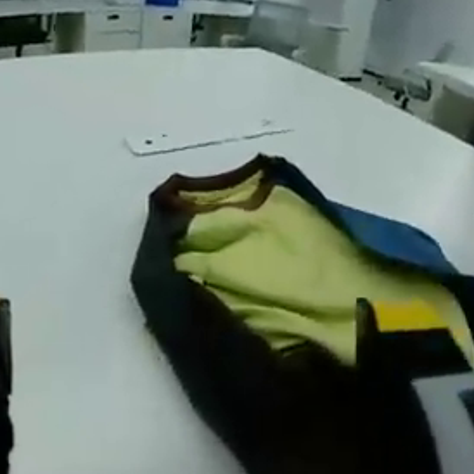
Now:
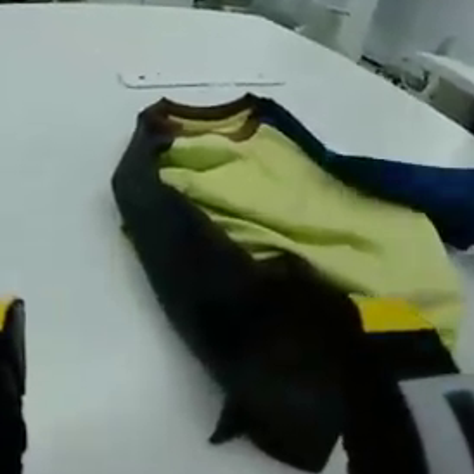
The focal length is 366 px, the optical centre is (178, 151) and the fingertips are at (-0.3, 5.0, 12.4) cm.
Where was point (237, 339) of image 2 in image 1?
[263, 426]
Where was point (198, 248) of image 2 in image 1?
[218, 336]
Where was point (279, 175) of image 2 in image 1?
[295, 244]
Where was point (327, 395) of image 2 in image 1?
[351, 458]
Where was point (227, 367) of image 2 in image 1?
[256, 456]
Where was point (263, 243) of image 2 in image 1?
[284, 330]
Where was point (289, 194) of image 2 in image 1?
[307, 266]
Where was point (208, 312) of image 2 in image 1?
[232, 398]
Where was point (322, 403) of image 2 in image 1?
[347, 466]
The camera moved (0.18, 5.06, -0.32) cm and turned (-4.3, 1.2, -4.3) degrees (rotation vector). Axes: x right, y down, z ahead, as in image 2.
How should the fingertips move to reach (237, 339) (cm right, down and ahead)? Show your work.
Match in image 1: (263, 426)
Lens distortion: too large to triangulate
Estimated depth: about 17.1 cm
Right of the camera: about 3.1 cm
Down from the camera: about 9.9 cm
From the fingertips = (right, down, depth) - fingertips = (3.1, 9.9, 17.1) - (-0.3, 5.0, 12.4) = (3.4, 4.9, 4.7) cm
Would closing now pinch that exact spot? no
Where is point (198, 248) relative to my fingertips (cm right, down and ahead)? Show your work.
Match in image 1: (218, 336)
Lens distortion: too large to triangulate
Estimated depth: about 21.7 cm
Right of the camera = (x - centre x) * depth / focal length = (198 - 178) * 21.7 / 366 = 1.2 cm
Down from the camera = (y - centre y) * depth / focal length = (248 - 151) * 21.7 / 366 = 5.8 cm
From the fingertips = (right, down, depth) - fingertips = (1.2, 5.8, 21.7) - (-0.3, 5.0, 12.4) = (1.5, 0.8, 9.3) cm
Would closing now pinch that exact spot? no
